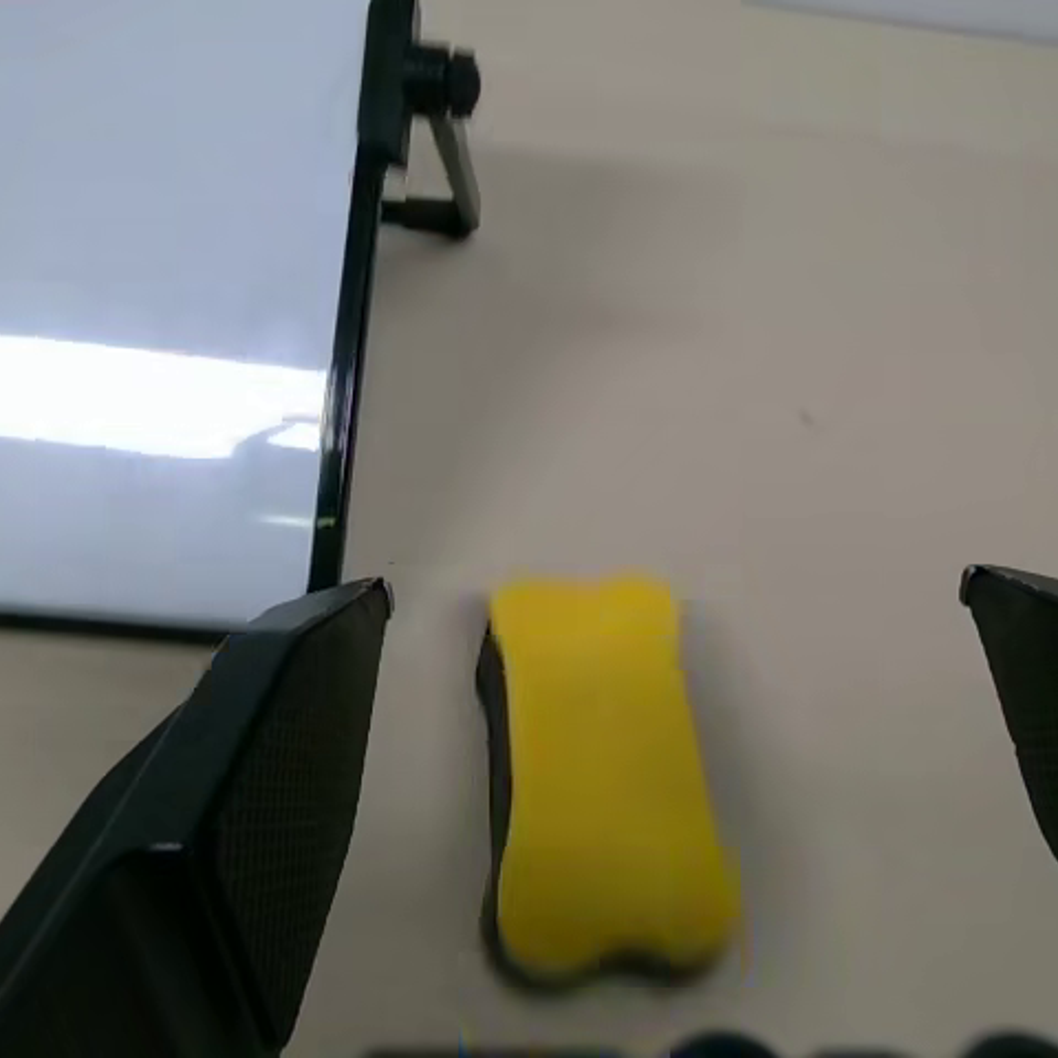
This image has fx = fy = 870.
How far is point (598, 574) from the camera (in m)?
0.187
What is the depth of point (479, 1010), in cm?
12.9
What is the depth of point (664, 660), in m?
0.168
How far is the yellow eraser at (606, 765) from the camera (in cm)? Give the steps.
Real size: about 7.2 cm
Edges: (598, 581), (616, 973)
Size in the image = sqrt((616 - 598)^2 + (973 - 581)^2) = 392 px
Depth = focal length * real size / size in the image = 870 * 7.2 / 392 = 16.0 cm
